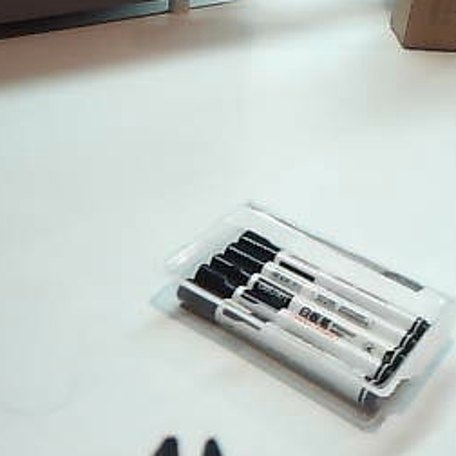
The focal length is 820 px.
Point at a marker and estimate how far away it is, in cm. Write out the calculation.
Position in the image: (317, 366)
Opposite edges: (180, 288), (375, 399)
Span in the image = sqrt((375 - 180)^2 + (399 - 288)^2) = 224 px
Physical span: about 14.1 cm
Depth = focal length * physical span / span in the image = 820 * 14.1 / 224 = 51.6 cm
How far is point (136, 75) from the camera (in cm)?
81.4
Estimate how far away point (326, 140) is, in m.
0.733
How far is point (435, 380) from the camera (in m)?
0.495
